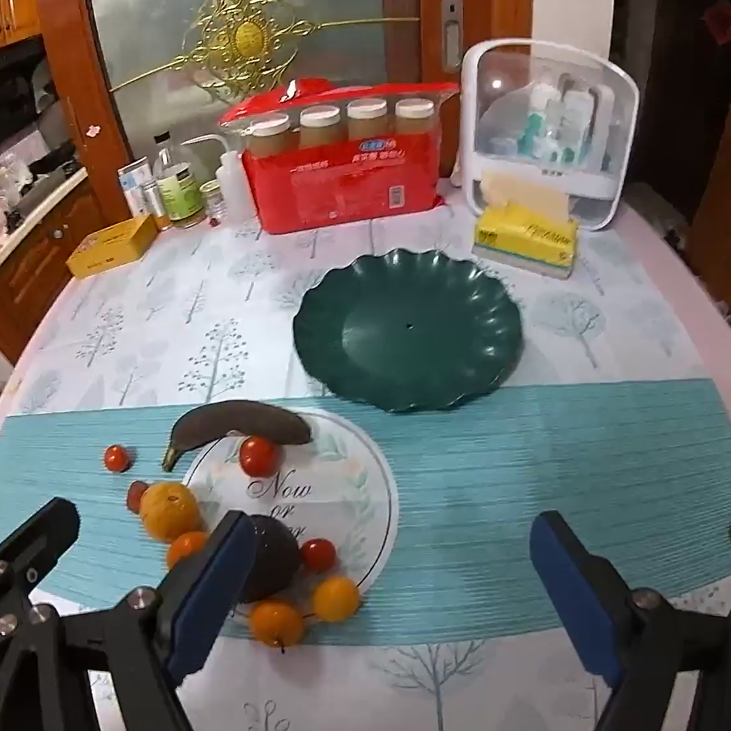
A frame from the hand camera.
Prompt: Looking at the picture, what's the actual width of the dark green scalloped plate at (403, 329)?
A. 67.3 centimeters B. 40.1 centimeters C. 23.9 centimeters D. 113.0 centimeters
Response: C

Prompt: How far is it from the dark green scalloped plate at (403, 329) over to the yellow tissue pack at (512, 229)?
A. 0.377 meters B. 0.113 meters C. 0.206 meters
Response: C

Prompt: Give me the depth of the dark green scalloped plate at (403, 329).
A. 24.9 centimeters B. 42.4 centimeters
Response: B

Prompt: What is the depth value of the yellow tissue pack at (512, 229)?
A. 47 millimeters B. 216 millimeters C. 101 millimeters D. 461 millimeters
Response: D

